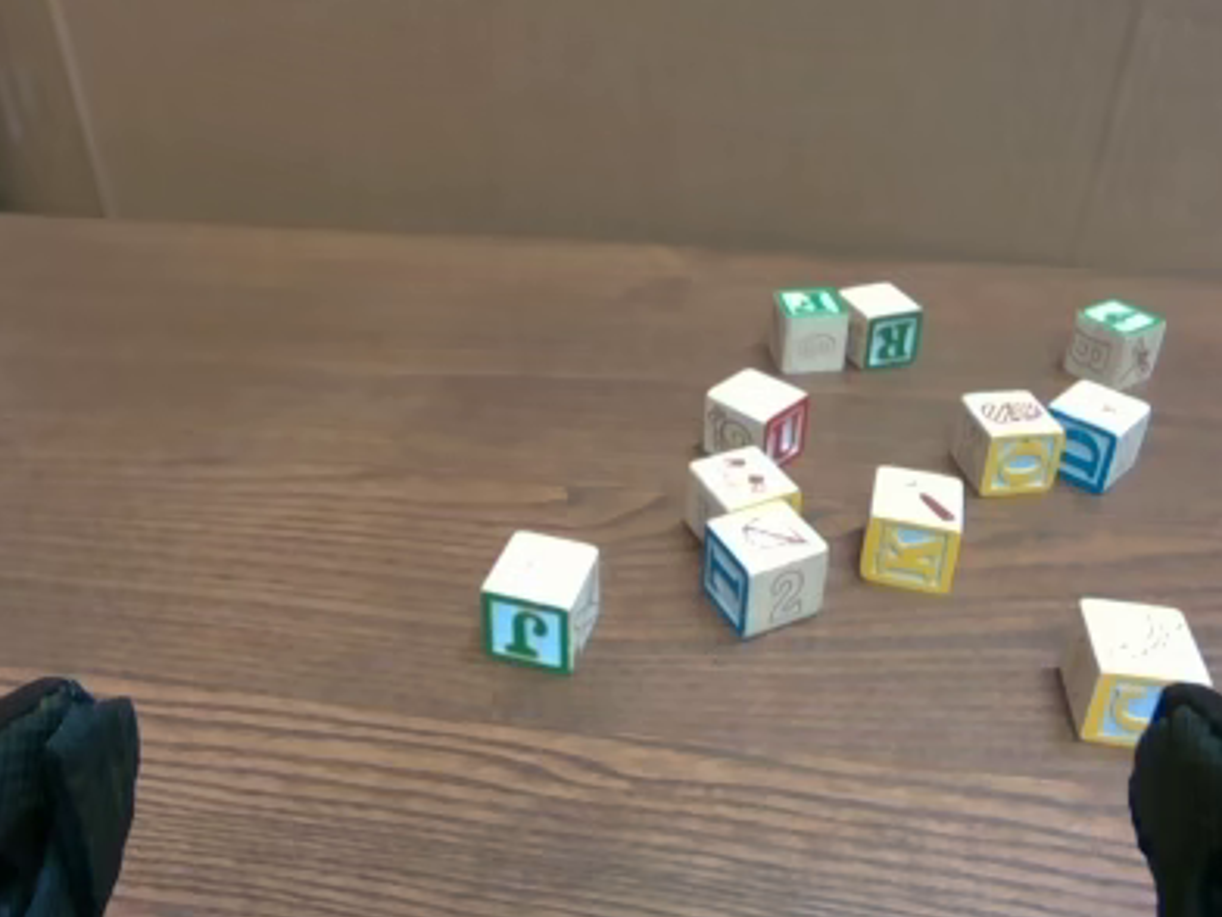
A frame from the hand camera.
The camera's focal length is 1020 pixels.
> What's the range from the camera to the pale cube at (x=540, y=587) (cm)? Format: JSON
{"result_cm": 31.1}
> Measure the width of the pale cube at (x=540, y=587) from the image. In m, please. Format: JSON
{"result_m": 0.038}
